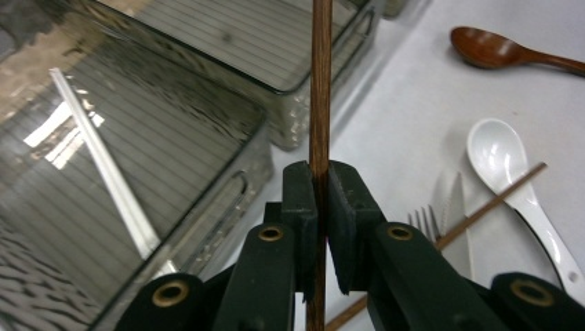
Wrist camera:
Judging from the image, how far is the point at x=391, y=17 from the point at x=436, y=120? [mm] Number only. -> 128
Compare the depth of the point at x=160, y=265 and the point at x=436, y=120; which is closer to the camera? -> point at x=160, y=265
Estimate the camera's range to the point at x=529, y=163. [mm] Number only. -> 232
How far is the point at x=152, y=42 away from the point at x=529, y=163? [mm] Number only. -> 297
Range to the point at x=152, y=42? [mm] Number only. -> 209
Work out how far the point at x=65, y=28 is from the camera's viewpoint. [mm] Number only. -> 281
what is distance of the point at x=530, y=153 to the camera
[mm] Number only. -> 236
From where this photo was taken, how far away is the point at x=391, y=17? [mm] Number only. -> 305
